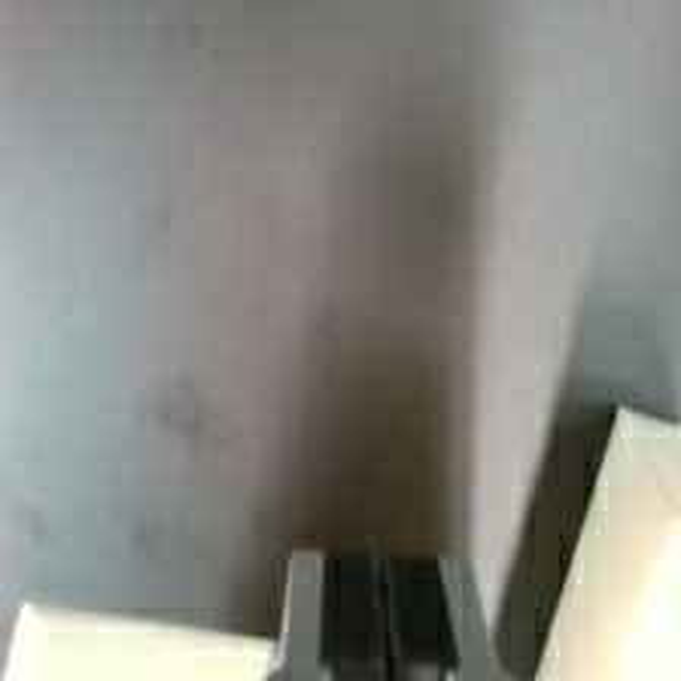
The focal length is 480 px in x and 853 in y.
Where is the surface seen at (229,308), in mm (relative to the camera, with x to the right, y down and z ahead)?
(-32, -4, 131)

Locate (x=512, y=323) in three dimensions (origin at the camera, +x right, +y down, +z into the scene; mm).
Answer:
(46, -2, 133)

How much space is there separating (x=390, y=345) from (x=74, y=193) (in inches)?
3.34

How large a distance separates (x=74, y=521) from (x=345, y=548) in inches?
3.30

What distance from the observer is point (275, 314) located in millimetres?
131

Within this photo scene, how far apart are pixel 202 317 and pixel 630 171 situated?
0.114 meters

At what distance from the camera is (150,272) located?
128 millimetres

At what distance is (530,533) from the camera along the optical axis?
6.00 inches

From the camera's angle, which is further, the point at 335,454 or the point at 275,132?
the point at 335,454

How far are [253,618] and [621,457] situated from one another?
0.382 ft

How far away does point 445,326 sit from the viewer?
133mm

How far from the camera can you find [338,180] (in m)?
0.122

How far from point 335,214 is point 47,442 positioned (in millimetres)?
93

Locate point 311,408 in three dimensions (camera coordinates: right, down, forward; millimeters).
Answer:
(-10, 12, 139)

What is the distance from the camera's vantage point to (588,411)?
0.463 ft

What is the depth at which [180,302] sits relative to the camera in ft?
0.427

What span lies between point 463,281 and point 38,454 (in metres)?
0.126

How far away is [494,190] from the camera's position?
4.84 inches

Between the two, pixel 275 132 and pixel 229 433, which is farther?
pixel 229 433

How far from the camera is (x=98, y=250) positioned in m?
0.126
